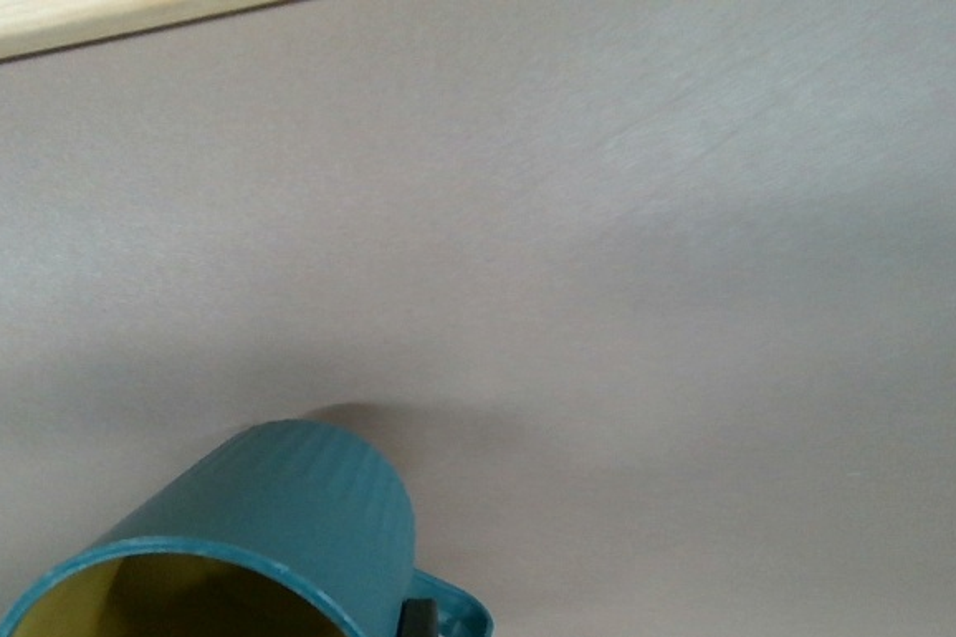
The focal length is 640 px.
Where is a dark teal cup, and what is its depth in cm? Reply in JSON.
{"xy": [265, 566], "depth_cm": 11.9}
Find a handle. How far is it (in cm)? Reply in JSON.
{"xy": [467, 624], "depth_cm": 19.7}
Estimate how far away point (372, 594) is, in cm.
13.6
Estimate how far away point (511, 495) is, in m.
0.233
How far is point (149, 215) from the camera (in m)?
0.216
